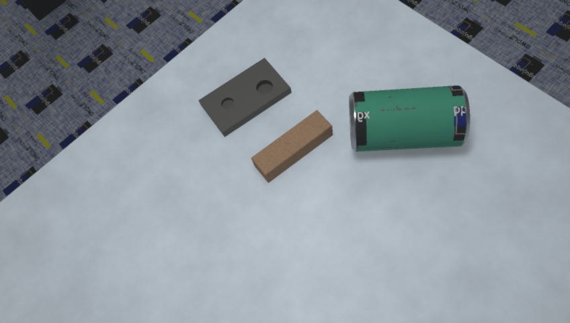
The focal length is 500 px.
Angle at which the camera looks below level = 64°
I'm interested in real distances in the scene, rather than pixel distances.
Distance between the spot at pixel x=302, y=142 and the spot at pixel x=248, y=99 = 10 cm
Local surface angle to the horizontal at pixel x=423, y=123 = 39°
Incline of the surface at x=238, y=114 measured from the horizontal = 0°
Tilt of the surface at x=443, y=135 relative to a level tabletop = 65°
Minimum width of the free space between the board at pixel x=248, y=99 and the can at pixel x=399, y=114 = 8 cm
